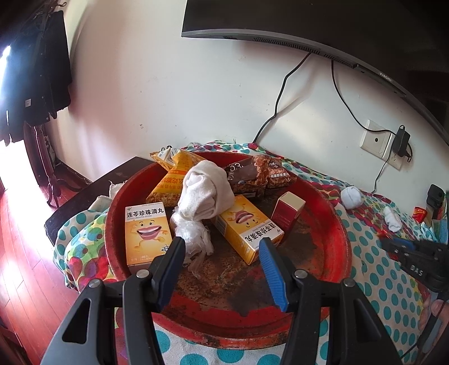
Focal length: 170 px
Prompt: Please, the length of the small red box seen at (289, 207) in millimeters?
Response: Maybe 44 millimetres.

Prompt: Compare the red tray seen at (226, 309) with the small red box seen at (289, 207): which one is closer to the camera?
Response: It looks like the red tray is nearer.

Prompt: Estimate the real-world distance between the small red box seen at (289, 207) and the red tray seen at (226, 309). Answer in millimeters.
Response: It's about 131 millimetres.

